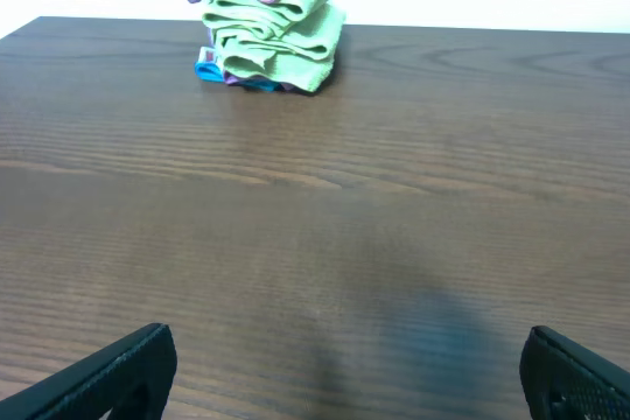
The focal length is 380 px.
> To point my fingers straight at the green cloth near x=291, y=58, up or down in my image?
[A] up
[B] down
[A]
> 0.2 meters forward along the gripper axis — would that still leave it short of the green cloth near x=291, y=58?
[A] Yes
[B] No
[A]
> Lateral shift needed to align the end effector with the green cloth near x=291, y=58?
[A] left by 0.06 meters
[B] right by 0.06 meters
[A]
